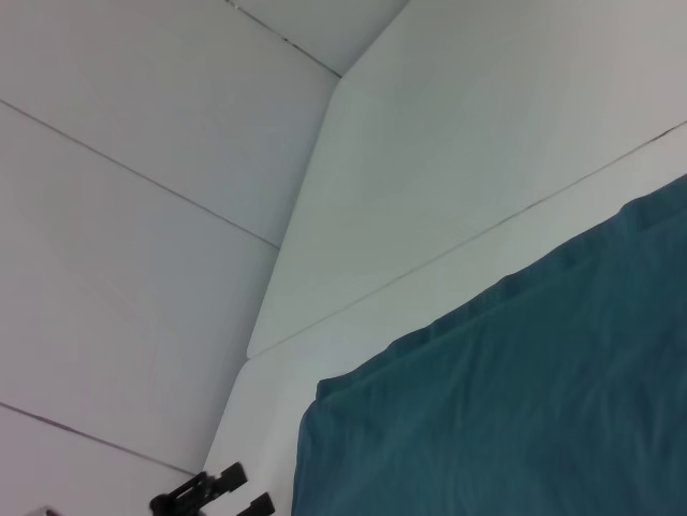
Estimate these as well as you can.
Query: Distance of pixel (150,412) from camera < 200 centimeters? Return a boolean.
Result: true
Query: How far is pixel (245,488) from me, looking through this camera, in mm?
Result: 742 millimeters
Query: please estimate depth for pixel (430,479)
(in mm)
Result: 451 millimeters
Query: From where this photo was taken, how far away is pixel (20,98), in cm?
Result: 96.2 centimeters
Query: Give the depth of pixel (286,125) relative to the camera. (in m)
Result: 1.194 meters
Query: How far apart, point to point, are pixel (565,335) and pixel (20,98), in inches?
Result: 34.5 inches
